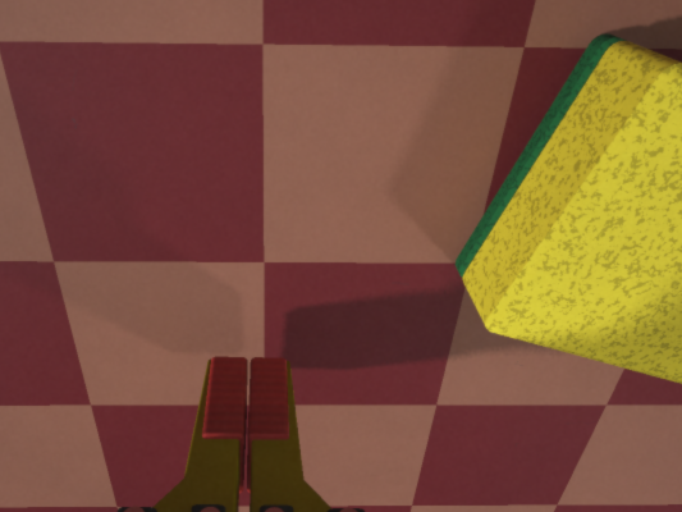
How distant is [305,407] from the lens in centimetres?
18.1

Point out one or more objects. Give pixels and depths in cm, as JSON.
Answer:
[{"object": "sponge", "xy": [664, 232], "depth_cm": 12.0}]

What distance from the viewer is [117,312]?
152 mm

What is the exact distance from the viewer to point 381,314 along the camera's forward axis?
162mm

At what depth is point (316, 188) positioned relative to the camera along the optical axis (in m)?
0.14

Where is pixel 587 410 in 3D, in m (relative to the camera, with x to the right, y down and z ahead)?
(0.083, 0.052, 0.194)

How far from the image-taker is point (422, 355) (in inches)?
6.79

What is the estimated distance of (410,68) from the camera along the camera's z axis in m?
0.12

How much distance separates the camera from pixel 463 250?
0.491 ft

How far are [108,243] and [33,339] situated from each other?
0.144 feet

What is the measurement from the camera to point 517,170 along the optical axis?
0.446 feet

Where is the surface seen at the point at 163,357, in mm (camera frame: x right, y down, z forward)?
(-55, 31, 163)
